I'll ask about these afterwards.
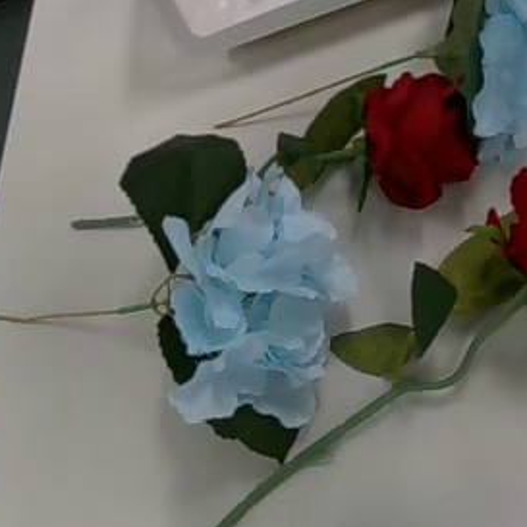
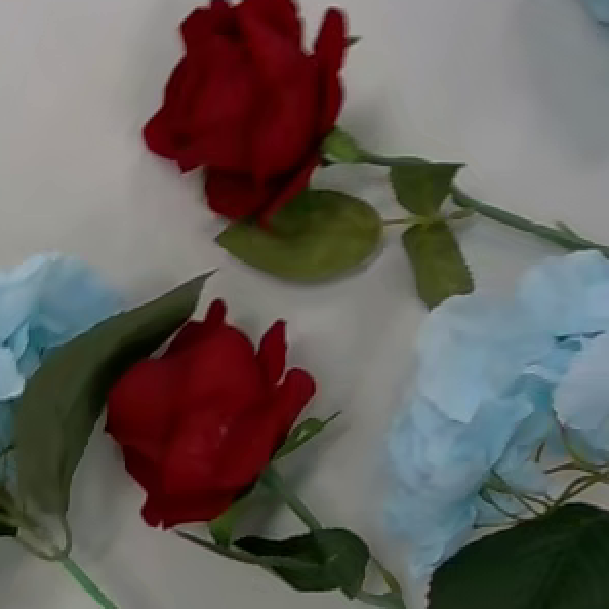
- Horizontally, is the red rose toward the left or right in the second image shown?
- Left
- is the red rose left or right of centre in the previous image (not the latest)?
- Right
